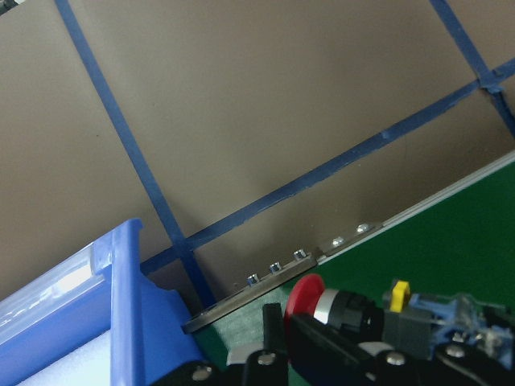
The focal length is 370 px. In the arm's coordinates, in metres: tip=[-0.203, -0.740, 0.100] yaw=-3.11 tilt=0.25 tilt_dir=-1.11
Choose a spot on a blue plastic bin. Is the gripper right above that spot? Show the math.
Blue plastic bin: pixel (97, 291)
Where the gripper would land: (288, 328)
Offset right in the image ≈ -0.109 m
Offset up in the image ≈ 0.010 m
Image right, in the arm's axes = (cos(yaw), sin(yaw)) = (cos(-3.11), sin(-3.11)) = (-1.000, -0.032)
Image up, in the arm's axes = (-sin(yaw), cos(yaw)) = (0.032, -1.000)
Move = offset right × image right + offset up × image up = -0.109 × (-1.000, -0.032) + 0.010 × (0.032, -1.000) = (0.109, -0.007) m
Target = tip + move = (-0.203, -0.740) + (0.109, -0.007) = (-0.094, -0.747) m
Length of the move = √(0.109² + (-0.007)²) = 0.109 m
Lined up (within 0.02 m)? 0.109 ≥ 0.02, so no
